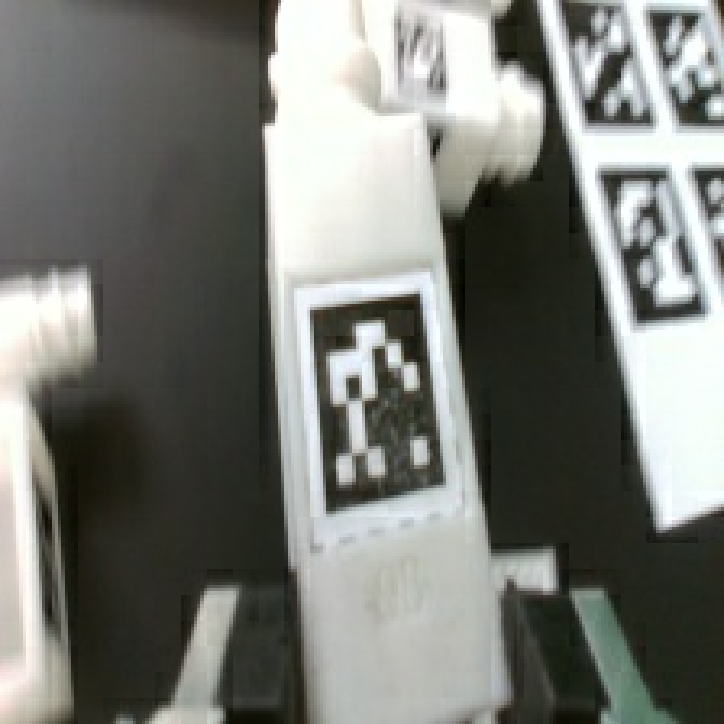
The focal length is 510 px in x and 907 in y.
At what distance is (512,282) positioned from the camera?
218 mm

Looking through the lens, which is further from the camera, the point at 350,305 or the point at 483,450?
the point at 483,450

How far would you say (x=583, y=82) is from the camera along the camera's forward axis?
0.859 ft

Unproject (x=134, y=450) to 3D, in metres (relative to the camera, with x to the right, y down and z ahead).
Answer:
(-0.072, 0.017, 0.159)

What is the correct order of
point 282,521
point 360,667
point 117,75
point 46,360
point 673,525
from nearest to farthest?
1. point 360,667
2. point 46,360
3. point 282,521
4. point 117,75
5. point 673,525

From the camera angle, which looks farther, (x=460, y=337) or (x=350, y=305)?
(x=460, y=337)

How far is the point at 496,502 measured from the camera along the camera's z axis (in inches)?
7.51

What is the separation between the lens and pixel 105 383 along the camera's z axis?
16.1cm

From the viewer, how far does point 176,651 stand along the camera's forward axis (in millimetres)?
150

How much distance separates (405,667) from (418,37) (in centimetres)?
14.7

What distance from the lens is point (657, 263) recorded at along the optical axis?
0.245m

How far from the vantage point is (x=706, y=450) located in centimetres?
22.7

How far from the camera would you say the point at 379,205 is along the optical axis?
0.317 feet

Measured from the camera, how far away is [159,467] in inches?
6.31

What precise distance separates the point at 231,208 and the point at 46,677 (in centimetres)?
10.3

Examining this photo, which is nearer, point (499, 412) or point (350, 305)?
point (350, 305)

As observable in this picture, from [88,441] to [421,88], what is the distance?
5.10 inches

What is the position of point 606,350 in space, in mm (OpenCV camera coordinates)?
(104, -1, 224)

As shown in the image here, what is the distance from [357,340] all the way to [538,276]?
0.154 meters

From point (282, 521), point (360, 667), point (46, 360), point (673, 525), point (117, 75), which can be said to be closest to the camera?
point (360, 667)

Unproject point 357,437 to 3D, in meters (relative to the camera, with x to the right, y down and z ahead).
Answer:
(-0.002, 0.008, 0.086)

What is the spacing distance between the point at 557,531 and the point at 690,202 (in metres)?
0.142

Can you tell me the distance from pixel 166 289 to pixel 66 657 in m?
0.070
